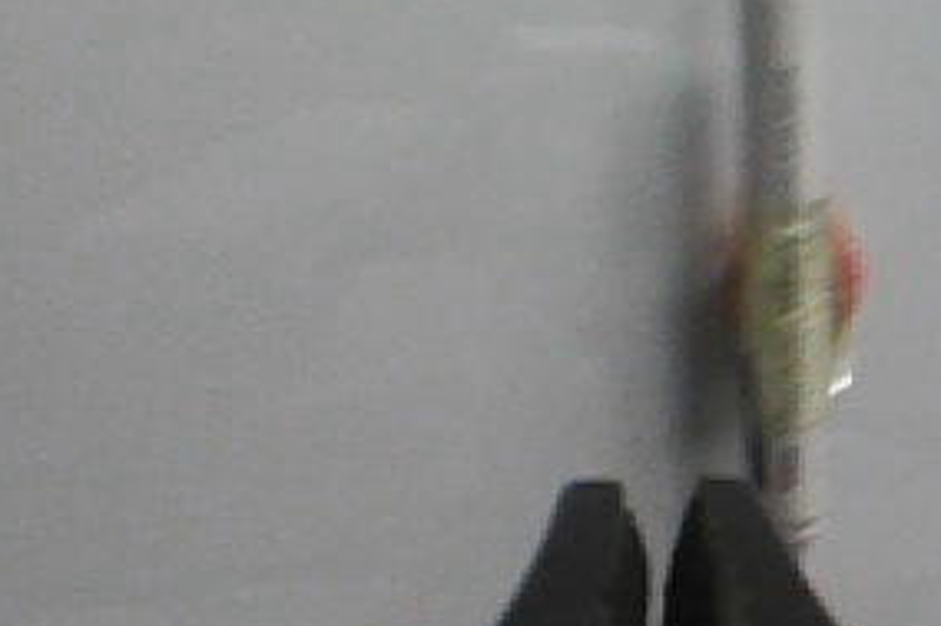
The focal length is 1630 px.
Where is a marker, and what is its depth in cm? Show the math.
Pixel: (793, 316)
Edges: (744, 243), (830, 239)
Span in the image = sqrt((830 - 744)^2 + (243 - 239)^2) = 86 px
Actual span ≈ 1.7 cm
Depth = focal length * actual span / span in the image = 1630 * 1.7 / 86 = 32.2 cm
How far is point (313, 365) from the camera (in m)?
0.282
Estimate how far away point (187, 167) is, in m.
0.267
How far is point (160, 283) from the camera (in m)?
0.268
